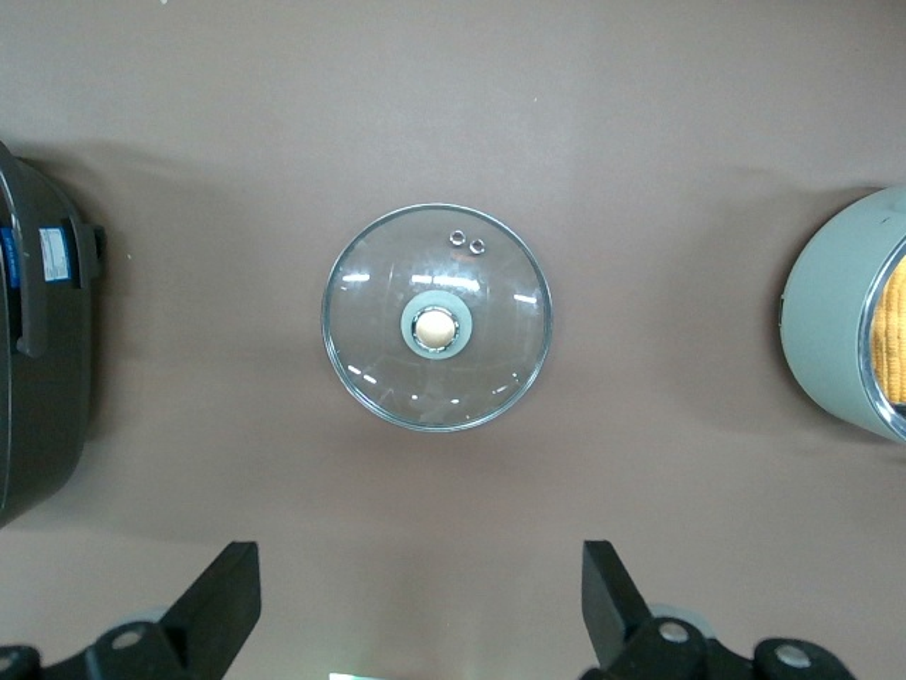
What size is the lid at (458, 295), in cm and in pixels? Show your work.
Physical span: about 23.8 cm
Opposite edges: (357, 397), (517, 237)
Span in the image = sqrt((517 - 357)^2 + (397 - 237)^2) = 226 px
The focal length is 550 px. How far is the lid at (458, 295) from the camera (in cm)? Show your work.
Depth = focal length * physical span / span in the image = 550 * 23.8 / 226 = 57.9 cm
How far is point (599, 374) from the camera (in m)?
0.59
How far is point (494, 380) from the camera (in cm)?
58.8
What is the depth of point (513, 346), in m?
0.58
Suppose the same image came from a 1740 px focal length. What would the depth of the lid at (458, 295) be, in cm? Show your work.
Depth = focal length * physical span / span in the image = 1740 * 23.8 / 226 = 183.2 cm
